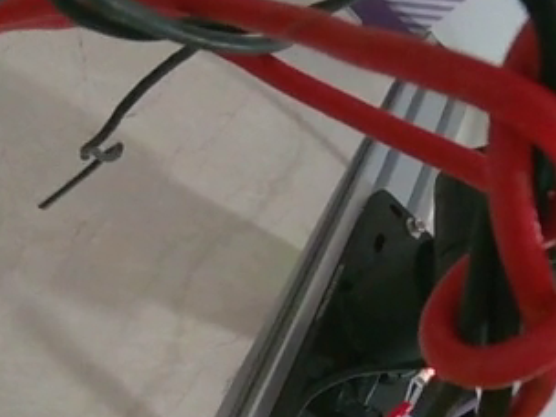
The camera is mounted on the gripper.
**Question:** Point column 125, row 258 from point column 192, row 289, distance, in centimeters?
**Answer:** Around 3.6 cm.

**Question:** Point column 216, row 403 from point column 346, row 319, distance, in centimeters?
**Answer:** Around 9.1 cm.

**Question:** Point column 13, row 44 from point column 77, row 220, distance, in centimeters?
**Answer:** Around 8.9 cm.

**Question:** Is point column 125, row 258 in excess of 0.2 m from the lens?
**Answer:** Yep.

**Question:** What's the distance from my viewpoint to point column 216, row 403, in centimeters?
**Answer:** Around 32.8 cm.

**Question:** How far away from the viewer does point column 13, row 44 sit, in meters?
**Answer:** Around 0.351 m.

